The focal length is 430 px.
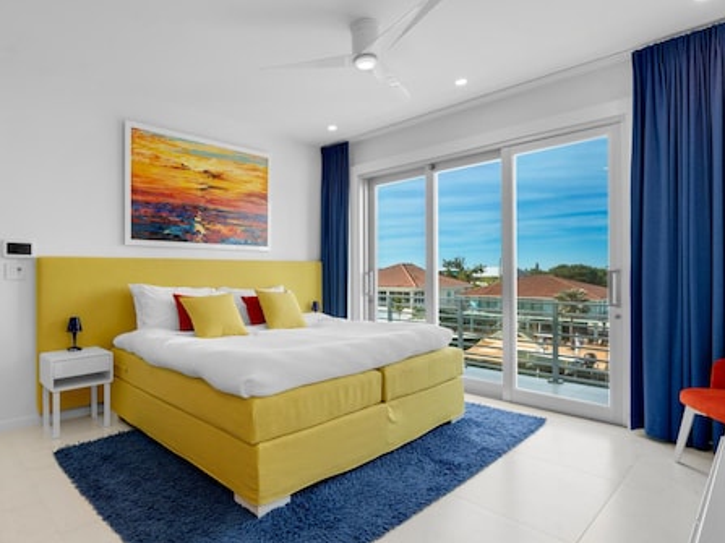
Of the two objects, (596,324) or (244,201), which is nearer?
(596,324)

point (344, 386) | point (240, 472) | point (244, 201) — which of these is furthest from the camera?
point (244, 201)

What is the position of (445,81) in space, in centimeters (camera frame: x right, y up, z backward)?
(64, 152, -361)

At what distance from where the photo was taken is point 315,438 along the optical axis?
2.17 metres

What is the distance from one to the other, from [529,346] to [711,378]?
127cm

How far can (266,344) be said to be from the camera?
2.69 metres

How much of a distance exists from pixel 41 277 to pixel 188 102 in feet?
6.44

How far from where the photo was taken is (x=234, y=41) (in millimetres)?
2818

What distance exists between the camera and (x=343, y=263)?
497 cm

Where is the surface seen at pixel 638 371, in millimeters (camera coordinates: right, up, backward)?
(1914, -715, -3300)

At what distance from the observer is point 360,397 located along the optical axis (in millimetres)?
2465

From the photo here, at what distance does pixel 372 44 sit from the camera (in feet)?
8.62

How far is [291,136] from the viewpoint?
15.8 feet

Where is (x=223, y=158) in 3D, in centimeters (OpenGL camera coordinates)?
(-138, 111, -411)

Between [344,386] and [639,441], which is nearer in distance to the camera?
[344,386]

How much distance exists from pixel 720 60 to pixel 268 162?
141 inches

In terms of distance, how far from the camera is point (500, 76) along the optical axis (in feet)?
11.8

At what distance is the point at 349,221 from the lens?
498cm

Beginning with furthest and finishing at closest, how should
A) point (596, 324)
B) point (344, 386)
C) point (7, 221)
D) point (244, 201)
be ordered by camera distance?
point (244, 201)
point (596, 324)
point (7, 221)
point (344, 386)

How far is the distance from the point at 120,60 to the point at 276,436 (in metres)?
2.84

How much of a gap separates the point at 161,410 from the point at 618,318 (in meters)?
3.30

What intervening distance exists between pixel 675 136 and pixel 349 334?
2509 millimetres

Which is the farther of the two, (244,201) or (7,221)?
(244,201)
